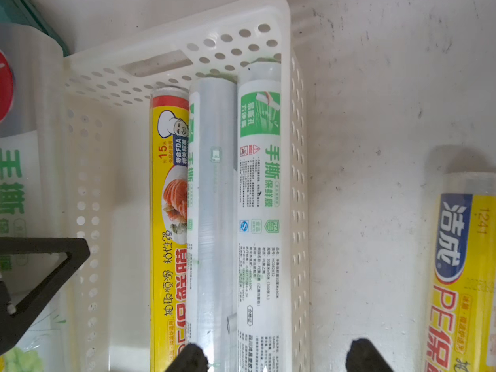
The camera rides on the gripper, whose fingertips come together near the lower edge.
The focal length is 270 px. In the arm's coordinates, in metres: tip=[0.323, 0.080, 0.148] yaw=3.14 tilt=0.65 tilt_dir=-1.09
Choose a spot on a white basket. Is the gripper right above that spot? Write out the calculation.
White basket: at (240, 32)
Spot straight below the gripper: (322, 290)
Gap right in the picture ≈ -0.045 m
Gap up in the picture ≈ 0.178 m
Picture right, in the arm's axes = (cos(yaw), sin(yaw)) = (cos(3.14), sin(3.14)) = (-1.000, 0.002)
Picture up, in the arm's axes = (-sin(yaw), cos(yaw)) = (-0.002, -1.000)
Move = gap right · picture right + gap up · picture up = -0.045 · (-1.000, 0.002) + 0.178 · (-0.002, -1.000) = (0.045, -0.178) m
Target = tip + move = (0.323, 0.080) + (0.045, -0.178) = (0.368, -0.098) m
Distance to move = √(0.045² + (-0.178)²) = 0.184 m
Lined up (within 0.02 m)? 0.184 ≥ 0.02, so no
